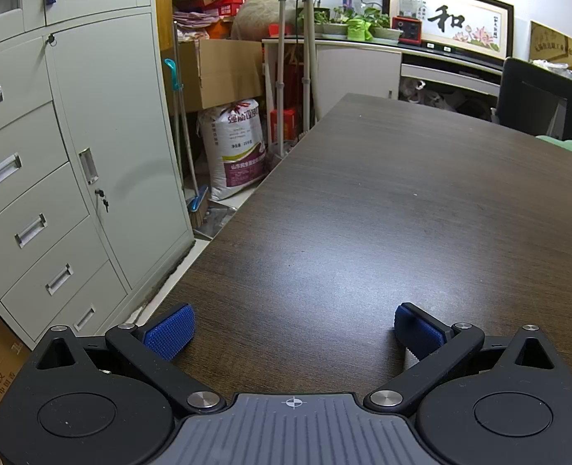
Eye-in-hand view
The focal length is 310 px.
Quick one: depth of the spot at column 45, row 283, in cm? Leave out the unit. 65.1
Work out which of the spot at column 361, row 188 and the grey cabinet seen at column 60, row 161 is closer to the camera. spot at column 361, row 188
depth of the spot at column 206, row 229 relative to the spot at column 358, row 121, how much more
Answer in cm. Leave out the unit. 99.0
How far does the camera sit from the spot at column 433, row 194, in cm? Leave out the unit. 25.0
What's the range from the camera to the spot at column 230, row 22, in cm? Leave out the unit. 155.0
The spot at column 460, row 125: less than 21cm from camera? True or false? False
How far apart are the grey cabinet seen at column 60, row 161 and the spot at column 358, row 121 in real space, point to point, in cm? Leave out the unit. 73.6
